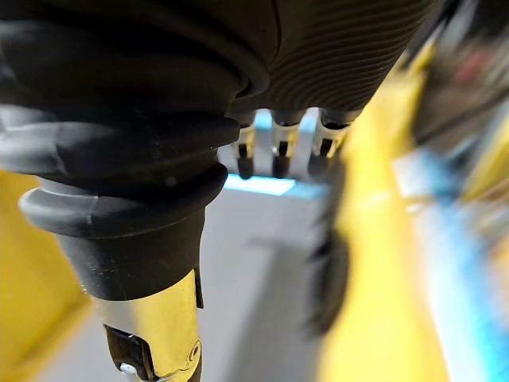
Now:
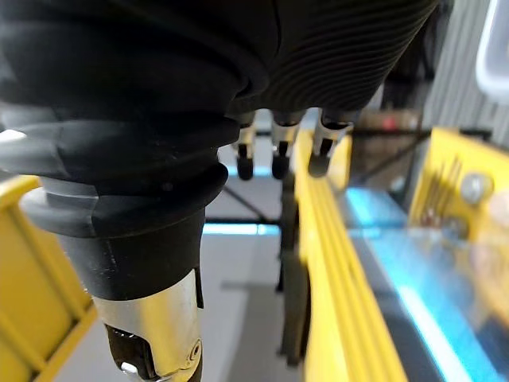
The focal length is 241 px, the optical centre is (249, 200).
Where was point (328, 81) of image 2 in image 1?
on the gripper
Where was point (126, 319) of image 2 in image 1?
on the gripper
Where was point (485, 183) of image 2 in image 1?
out of view
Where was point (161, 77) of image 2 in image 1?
on the gripper
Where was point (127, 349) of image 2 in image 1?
on the gripper
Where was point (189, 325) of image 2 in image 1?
on the gripper
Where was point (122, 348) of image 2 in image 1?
on the gripper
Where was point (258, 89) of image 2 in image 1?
on the gripper
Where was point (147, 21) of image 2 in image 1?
on the gripper
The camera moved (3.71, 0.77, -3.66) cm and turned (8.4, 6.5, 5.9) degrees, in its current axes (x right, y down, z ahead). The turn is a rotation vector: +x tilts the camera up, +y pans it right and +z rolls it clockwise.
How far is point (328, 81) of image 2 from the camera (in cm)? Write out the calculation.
In image 1: it moves with the camera, so can't triangulate
Depth by eye: about 7.3 cm
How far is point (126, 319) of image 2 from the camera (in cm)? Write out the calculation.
In image 1: it moves with the camera, so can't triangulate
Depth by eye: about 8.1 cm
